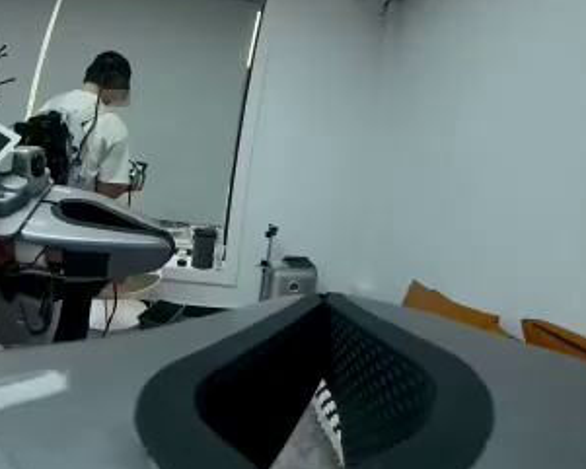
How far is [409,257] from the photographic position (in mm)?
1829

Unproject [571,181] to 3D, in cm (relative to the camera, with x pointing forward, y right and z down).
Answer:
(82.7, 104.3, -14.0)

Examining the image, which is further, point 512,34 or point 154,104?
point 154,104

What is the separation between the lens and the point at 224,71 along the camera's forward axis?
2.14m

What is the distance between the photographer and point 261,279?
2.39 meters

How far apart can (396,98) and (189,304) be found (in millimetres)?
2289

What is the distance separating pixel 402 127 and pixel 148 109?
1.98 metres

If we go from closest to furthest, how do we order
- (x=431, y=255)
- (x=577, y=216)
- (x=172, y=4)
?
(x=577, y=216) < (x=431, y=255) < (x=172, y=4)

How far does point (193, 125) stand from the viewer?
2.20 m

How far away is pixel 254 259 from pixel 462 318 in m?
1.57

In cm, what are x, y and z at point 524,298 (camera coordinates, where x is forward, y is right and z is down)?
(103.3, 93.3, 31.5)

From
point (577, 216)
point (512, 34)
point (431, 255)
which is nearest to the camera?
point (577, 216)

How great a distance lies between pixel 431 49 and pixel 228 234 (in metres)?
2.01

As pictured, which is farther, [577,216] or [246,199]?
[246,199]

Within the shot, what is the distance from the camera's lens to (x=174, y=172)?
88.69 inches

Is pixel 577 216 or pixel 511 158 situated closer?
pixel 577 216

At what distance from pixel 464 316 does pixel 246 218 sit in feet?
5.34

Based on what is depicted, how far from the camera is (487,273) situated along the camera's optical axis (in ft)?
4.05

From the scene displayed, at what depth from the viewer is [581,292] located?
31.31 inches

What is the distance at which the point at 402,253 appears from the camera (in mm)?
1917

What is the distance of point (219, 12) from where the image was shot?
202.8 cm

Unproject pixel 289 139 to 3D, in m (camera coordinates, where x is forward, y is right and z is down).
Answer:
(2.225, -0.040, -0.736)

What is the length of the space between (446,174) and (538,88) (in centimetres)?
68.6
